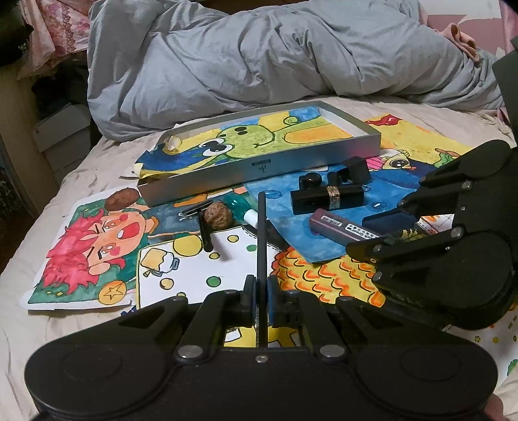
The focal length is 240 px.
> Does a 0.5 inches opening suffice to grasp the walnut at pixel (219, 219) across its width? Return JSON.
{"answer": false}
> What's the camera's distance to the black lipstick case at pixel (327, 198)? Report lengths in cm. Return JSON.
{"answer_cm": 24.3}
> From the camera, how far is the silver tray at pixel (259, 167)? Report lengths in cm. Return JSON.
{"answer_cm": 30.5}
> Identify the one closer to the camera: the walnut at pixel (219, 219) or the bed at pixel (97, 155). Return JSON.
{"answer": "walnut"}
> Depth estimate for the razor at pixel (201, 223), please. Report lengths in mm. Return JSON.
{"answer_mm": 238}
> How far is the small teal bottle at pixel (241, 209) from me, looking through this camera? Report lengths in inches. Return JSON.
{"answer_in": 10.2}
